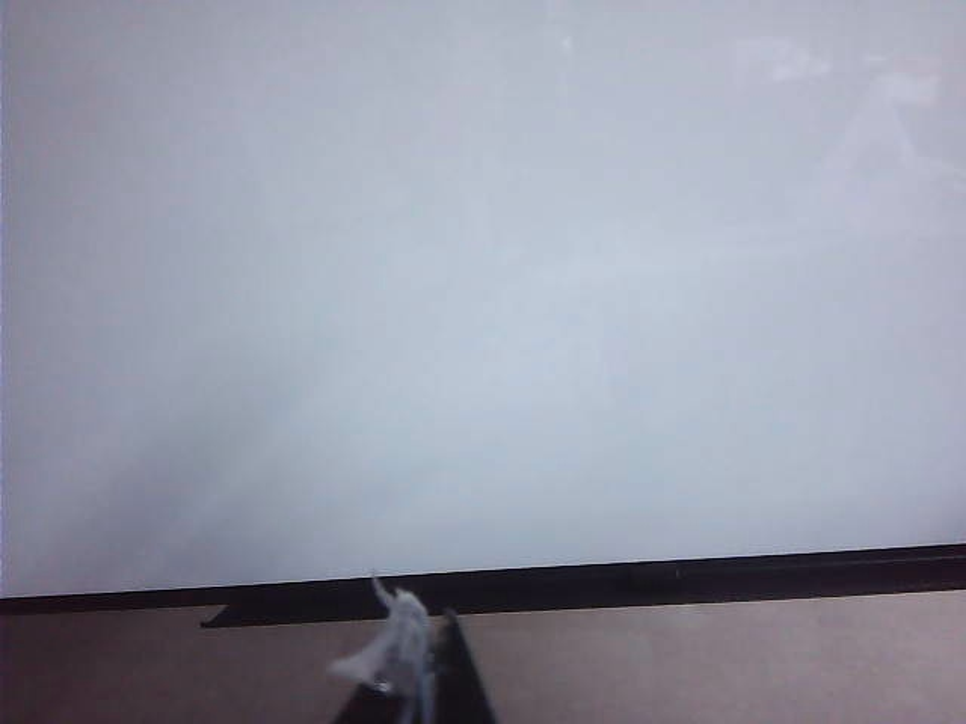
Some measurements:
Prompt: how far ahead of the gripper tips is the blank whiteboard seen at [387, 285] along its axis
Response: 12.7 in

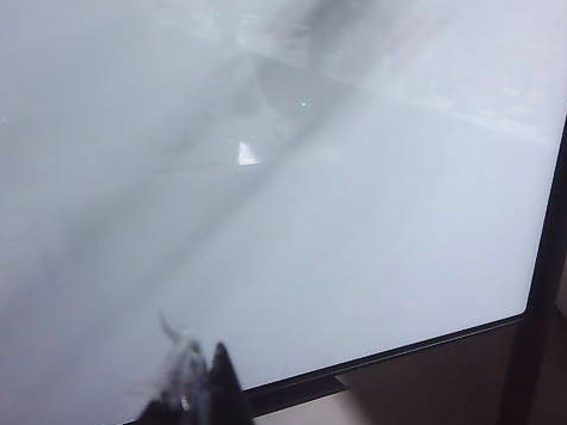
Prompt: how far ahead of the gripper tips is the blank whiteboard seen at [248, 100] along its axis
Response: 15.8 in

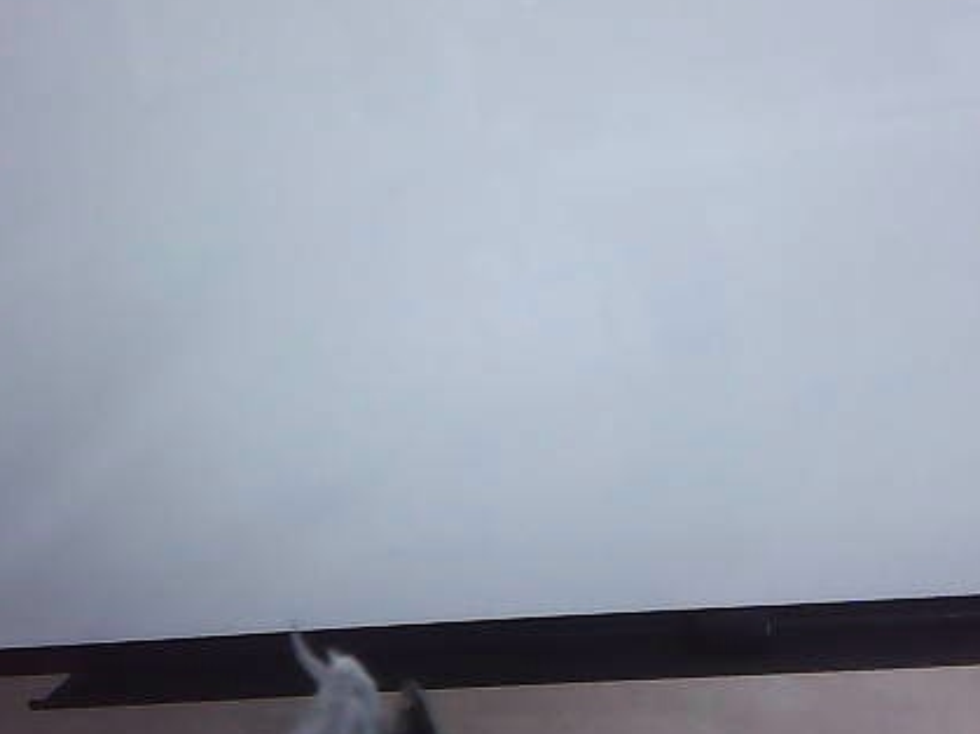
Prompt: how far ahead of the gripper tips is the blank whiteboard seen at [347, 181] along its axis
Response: 12.6 in

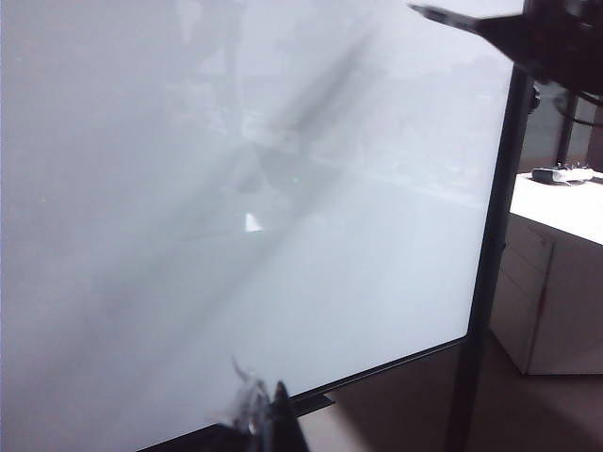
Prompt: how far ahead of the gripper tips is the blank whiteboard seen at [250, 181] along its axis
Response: 15.6 in

